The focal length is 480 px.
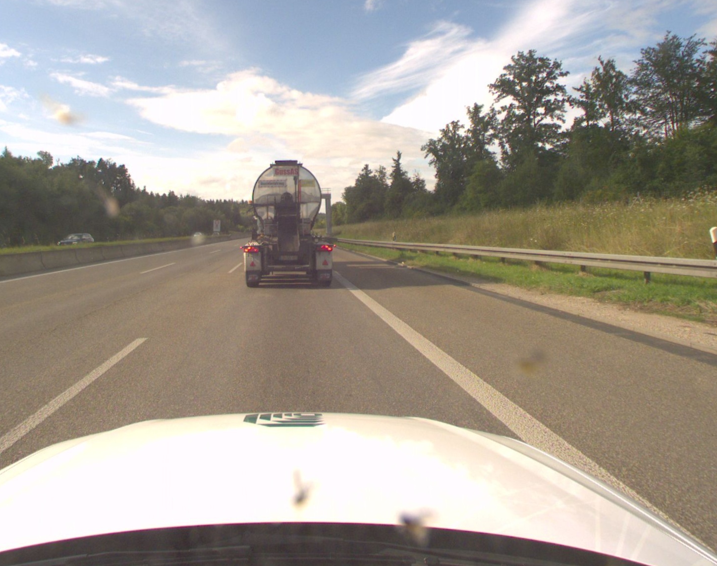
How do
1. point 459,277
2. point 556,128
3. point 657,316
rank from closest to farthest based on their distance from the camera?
point 657,316, point 459,277, point 556,128

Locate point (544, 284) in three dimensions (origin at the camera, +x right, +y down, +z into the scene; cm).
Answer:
(438, -3, 1276)

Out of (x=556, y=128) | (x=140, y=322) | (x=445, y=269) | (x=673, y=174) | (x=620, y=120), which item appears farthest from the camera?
(x=556, y=128)

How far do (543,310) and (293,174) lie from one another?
728 cm

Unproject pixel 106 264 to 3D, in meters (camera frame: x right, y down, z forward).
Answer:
(-12.65, -0.83, 22.30)

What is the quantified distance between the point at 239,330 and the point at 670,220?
14276mm

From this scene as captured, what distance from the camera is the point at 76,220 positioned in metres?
66.4

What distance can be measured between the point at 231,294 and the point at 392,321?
4.81 meters

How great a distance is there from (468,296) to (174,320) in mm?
6678

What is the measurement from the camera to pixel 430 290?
12680mm

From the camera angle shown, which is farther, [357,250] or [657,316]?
[357,250]

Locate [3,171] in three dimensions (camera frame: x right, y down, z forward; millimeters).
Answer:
(-40222, -12221, 47449)

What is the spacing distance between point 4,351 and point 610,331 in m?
8.76

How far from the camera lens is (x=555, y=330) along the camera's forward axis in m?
8.00

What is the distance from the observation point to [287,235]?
43.5ft

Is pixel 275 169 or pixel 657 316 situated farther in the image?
pixel 275 169

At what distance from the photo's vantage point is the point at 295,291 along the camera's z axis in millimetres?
12352

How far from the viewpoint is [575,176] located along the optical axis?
6702 centimetres

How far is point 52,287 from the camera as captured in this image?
41.5 ft

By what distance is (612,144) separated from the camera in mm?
71219

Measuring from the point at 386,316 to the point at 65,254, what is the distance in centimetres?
1900

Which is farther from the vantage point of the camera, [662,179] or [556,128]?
[556,128]

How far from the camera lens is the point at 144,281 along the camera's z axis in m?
14.6
